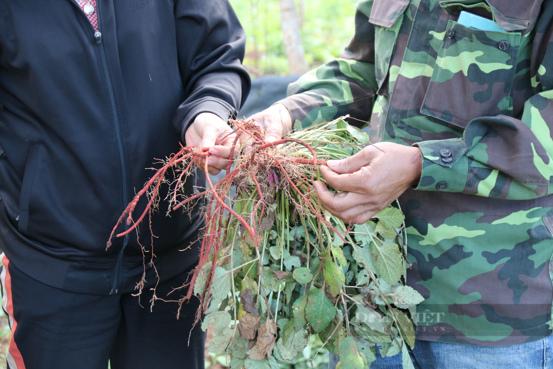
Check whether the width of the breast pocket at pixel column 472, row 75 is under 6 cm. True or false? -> false
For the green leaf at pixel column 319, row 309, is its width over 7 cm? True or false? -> false
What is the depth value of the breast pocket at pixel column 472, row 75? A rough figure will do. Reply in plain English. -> Relative to the camera, the breast pocket at pixel column 472, row 75 sits at a depth of 73 cm.
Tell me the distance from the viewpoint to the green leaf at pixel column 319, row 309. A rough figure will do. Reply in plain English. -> By my estimate, the green leaf at pixel column 319, row 309 is 75 cm from the camera.
